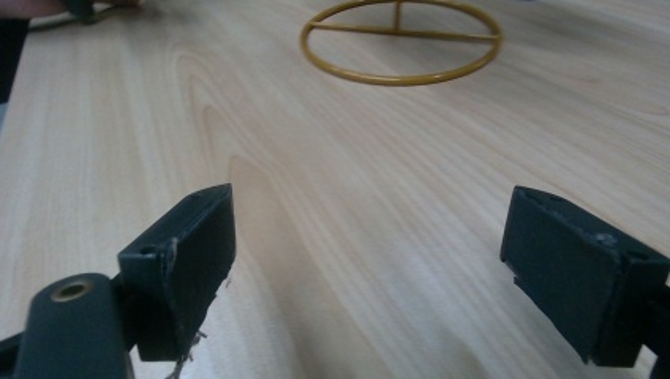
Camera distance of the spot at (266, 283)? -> 13.5 centimeters
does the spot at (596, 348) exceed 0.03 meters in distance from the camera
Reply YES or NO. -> YES
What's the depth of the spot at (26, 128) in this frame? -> 22.0 centimeters
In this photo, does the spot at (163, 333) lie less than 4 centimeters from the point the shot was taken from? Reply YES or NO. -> NO
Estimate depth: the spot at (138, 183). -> 17.8 centimeters
